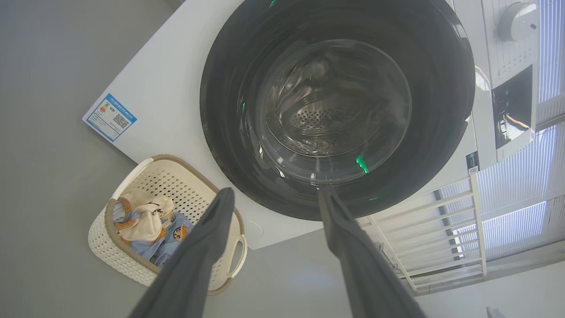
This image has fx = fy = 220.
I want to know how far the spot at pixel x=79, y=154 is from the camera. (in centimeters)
42.6 cm
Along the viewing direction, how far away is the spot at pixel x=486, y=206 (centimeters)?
162.4 cm
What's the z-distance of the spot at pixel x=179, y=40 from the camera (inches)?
13.4 in
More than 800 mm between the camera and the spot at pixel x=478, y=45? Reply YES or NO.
NO
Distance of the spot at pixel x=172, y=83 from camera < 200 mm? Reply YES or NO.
NO
